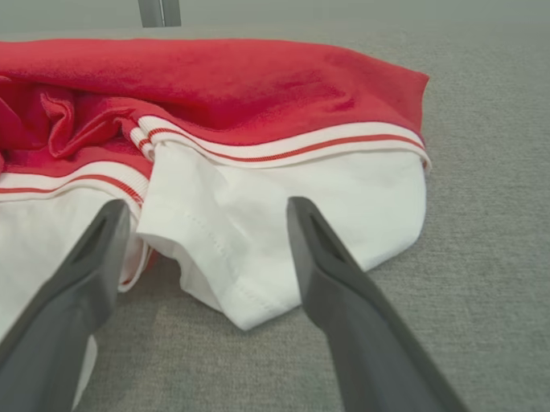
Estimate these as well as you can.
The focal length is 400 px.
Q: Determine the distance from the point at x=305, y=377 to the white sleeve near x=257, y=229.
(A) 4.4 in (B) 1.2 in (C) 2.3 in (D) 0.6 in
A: (C) 2.3 in
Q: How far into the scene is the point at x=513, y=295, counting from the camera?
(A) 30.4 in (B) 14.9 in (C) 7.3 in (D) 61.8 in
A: (C) 7.3 in
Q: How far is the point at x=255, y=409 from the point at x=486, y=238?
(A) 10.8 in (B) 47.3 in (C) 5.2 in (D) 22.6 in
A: (C) 5.2 in
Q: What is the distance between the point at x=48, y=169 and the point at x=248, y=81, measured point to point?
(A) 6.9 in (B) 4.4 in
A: (B) 4.4 in
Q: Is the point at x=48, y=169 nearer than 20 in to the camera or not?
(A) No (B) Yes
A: (B) Yes
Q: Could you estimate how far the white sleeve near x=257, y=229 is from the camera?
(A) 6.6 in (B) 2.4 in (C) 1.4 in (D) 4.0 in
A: (A) 6.6 in
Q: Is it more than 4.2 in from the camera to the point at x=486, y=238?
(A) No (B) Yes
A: (B) Yes
